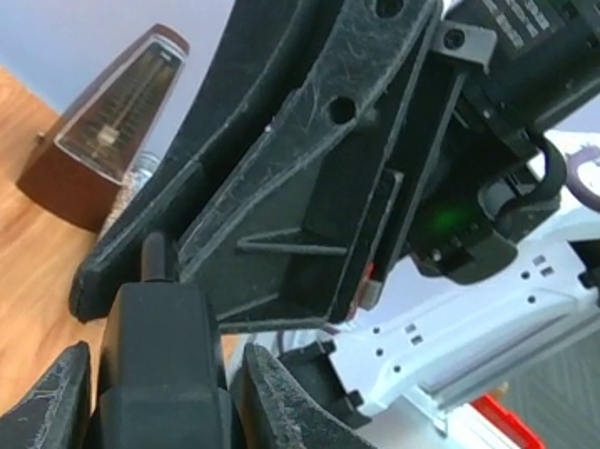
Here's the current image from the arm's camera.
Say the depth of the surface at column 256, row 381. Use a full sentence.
Measured from the camera, the surface at column 256, row 381 is 0.12 metres away.
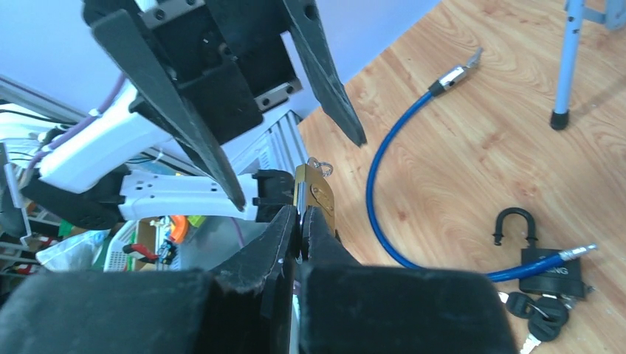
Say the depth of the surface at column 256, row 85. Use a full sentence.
Measured from the camera, the surface at column 256, row 85 is 0.22 metres away.
